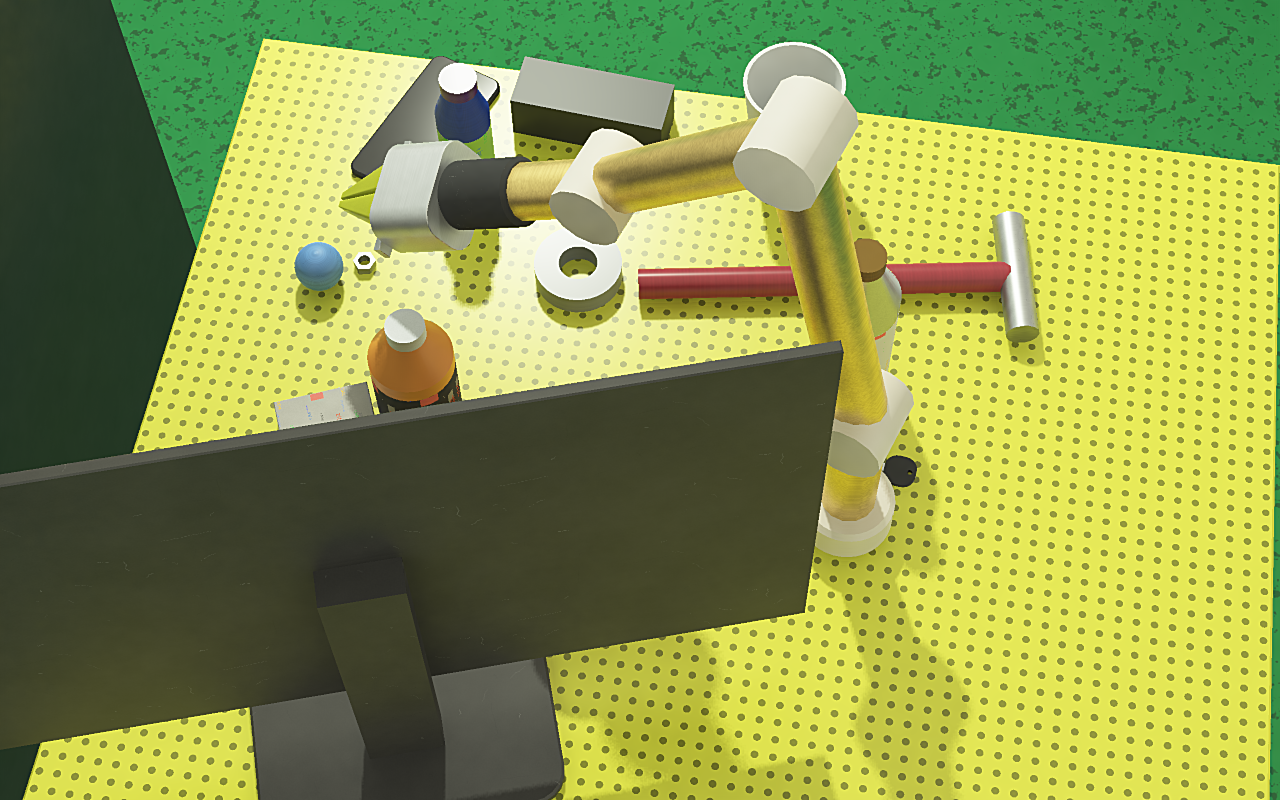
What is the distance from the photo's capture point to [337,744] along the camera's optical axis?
60.12 inches

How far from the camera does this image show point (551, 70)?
1.783 meters

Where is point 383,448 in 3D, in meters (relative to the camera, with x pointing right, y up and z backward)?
(-0.144, -0.027, -1.183)

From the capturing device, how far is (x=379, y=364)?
157.3 cm

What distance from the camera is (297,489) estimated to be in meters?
1.207

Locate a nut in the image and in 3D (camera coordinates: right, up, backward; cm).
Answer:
(362, 258), at (-22.9, 11.7, -174.0)

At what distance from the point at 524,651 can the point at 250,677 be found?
189 millimetres

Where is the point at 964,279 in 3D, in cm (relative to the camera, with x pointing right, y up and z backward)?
(26.2, 9.7, -170.3)

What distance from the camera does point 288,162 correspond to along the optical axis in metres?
1.794

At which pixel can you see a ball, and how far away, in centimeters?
[318,266], 169.8 centimeters

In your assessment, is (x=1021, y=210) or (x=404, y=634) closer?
(x=404, y=634)

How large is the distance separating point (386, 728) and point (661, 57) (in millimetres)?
1550

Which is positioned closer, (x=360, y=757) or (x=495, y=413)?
(x=495, y=413)

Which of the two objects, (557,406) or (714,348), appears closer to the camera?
(557,406)

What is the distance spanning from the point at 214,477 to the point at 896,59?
72.24 inches

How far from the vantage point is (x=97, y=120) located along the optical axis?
73.76 inches

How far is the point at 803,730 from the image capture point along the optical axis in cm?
154.0

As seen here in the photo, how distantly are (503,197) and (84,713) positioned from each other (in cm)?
45.6

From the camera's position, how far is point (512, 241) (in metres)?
1.752
